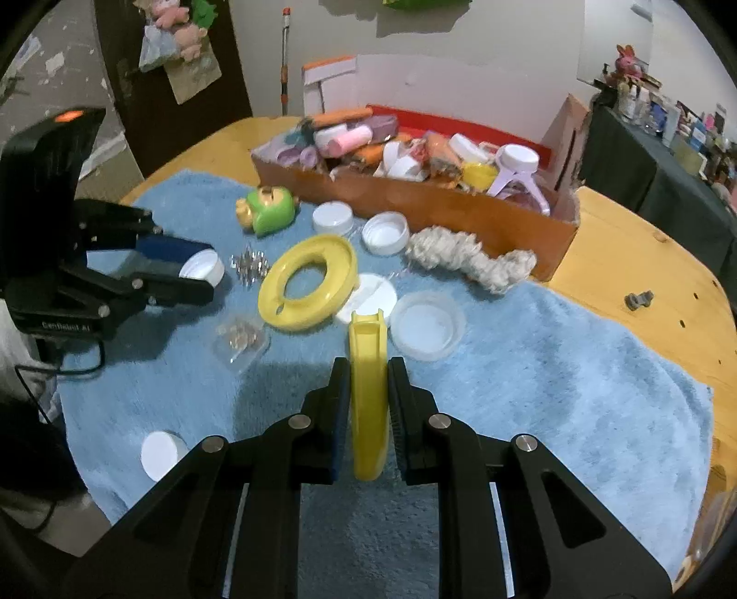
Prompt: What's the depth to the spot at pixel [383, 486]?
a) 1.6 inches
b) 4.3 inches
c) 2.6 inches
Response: b

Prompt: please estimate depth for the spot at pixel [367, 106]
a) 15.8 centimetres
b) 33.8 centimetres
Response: b

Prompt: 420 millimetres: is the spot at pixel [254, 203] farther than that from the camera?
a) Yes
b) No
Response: b

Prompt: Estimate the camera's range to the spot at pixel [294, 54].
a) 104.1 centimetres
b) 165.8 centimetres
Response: a

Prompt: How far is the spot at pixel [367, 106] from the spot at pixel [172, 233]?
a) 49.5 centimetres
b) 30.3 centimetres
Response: b

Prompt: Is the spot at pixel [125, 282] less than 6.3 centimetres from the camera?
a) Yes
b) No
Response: b

